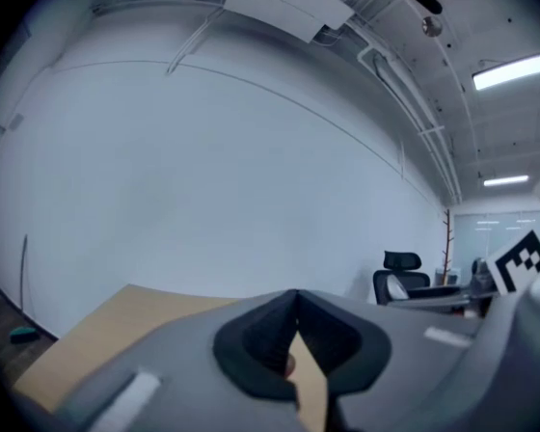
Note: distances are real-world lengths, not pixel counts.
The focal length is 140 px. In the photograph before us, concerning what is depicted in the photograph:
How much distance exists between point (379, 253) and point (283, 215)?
41.17 inches

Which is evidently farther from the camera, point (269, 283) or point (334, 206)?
point (334, 206)

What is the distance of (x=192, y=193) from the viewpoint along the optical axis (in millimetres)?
666

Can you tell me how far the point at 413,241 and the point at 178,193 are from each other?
2.539 m

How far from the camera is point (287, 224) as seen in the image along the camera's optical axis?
821mm

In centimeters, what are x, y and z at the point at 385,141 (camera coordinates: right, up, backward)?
(130.8, 89.1, -127.2)

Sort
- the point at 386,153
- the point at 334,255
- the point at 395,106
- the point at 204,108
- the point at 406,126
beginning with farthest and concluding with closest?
the point at 406,126 → the point at 395,106 → the point at 386,153 → the point at 334,255 → the point at 204,108

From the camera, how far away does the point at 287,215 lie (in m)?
0.823

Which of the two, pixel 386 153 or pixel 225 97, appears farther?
pixel 386 153

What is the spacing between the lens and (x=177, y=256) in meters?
0.627

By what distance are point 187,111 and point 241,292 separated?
1.017 meters

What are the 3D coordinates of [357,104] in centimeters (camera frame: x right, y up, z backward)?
(87.4, 118.6, -113.9)

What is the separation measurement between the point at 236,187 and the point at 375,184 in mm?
1219

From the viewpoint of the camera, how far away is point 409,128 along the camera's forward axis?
1571mm

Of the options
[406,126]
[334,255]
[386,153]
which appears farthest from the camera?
[406,126]

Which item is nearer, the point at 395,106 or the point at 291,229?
the point at 291,229

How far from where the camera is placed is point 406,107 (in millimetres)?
919

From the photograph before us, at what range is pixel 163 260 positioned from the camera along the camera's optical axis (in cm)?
60.2

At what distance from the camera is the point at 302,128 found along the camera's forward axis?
2.912 ft

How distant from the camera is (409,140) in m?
1.578

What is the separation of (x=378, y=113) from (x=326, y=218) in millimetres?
1650

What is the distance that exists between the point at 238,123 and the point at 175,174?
17.09 inches

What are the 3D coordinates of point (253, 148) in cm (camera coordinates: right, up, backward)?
(-9.9, 37.1, -77.2)
